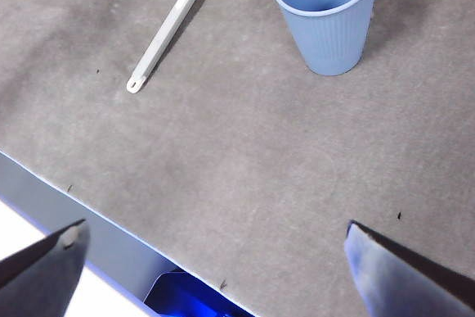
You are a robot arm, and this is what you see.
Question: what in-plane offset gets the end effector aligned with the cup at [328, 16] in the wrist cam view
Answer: Translate 3.2in right and 2.8in up.

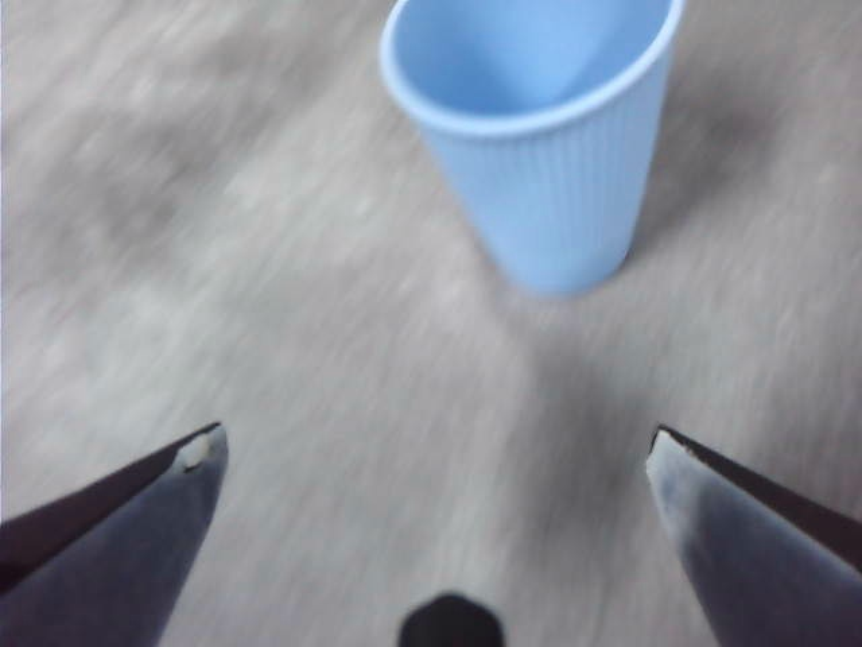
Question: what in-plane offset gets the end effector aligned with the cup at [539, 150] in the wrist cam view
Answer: Translate 1.0in right and 2.2in up.

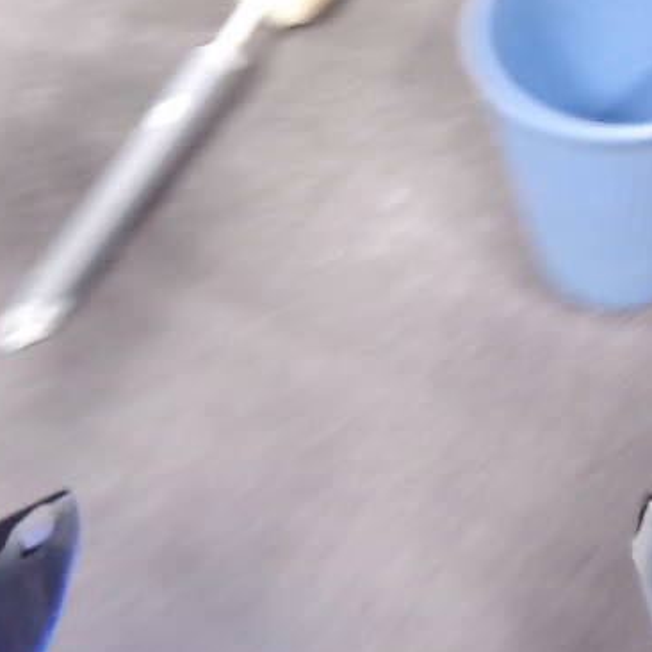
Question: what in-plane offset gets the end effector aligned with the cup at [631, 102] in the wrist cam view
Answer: Translate 3.5in right and 2.2in up.

